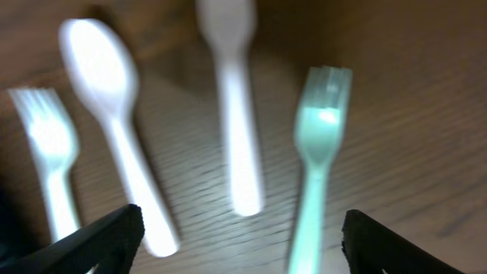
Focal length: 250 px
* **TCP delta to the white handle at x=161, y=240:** Left 2.3 inches, down 2.9 inches, forward 2.4 inches.
